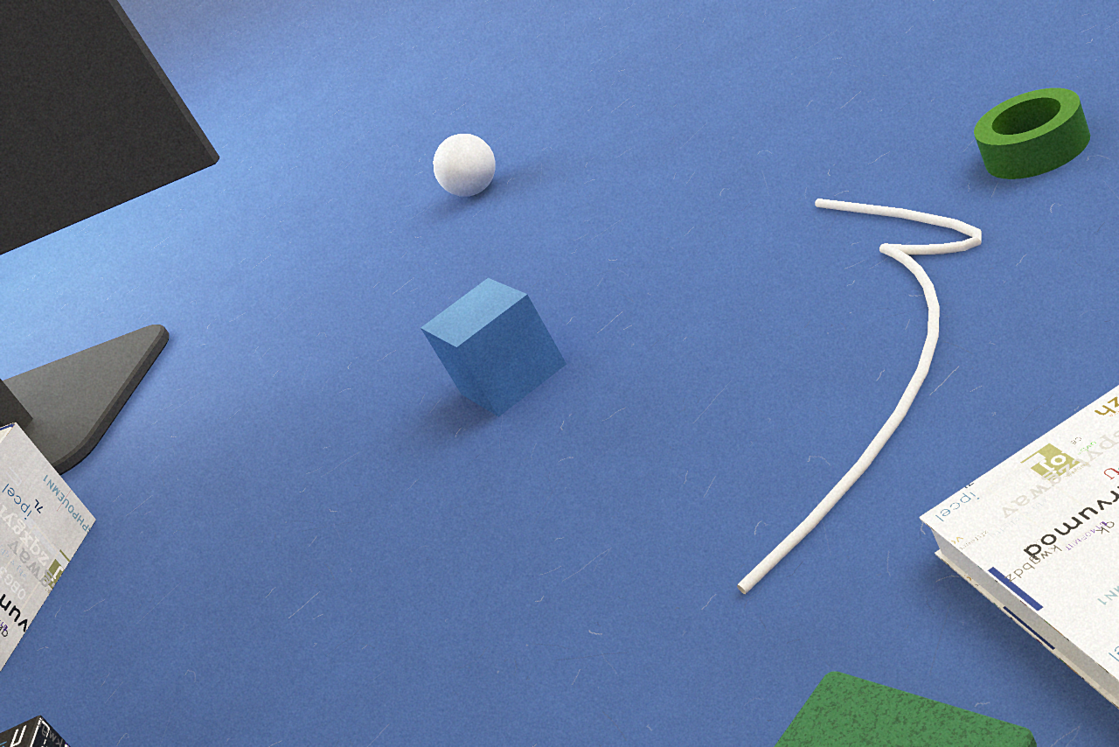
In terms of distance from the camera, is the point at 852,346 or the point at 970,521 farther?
the point at 852,346

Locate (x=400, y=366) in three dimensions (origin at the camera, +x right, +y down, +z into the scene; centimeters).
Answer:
(-9.1, -0.4, 78.9)

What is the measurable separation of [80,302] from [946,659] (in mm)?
935

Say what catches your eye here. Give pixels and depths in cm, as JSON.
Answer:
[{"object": "ball", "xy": [464, 164], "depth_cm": 92.9}]

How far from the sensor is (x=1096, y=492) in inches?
17.19

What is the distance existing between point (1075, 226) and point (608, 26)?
609mm

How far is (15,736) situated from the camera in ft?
1.73

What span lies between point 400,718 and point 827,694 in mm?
191

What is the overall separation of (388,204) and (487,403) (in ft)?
1.23

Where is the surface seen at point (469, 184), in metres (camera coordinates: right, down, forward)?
(-0.061, -0.128, 0.936)

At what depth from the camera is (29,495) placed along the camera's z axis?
0.77 metres

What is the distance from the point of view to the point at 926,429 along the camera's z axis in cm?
52.9

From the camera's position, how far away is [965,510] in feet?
1.50

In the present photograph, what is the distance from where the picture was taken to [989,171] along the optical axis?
2.167 feet

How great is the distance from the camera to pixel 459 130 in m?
1.09

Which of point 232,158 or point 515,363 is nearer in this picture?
point 515,363

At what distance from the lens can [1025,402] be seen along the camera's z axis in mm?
515

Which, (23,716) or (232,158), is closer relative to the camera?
(23,716)
